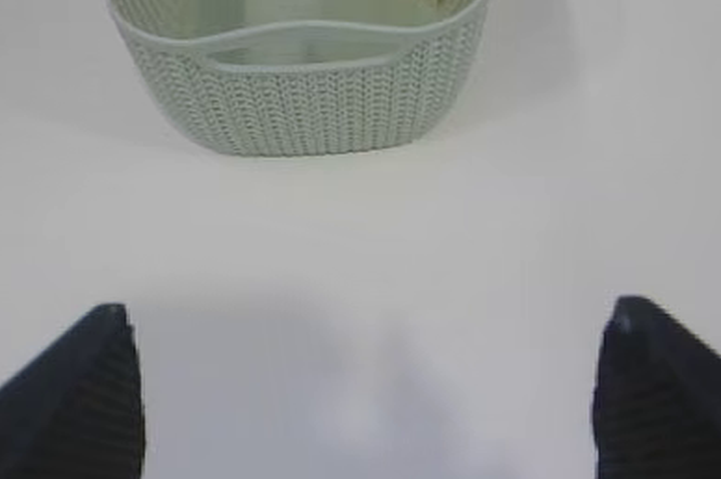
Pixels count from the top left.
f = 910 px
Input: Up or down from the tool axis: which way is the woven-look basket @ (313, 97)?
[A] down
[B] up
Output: A
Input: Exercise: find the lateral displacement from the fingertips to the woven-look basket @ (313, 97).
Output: left 1.5 cm
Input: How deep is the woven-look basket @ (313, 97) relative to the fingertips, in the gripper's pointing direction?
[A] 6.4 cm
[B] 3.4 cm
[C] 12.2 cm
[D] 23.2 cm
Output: D
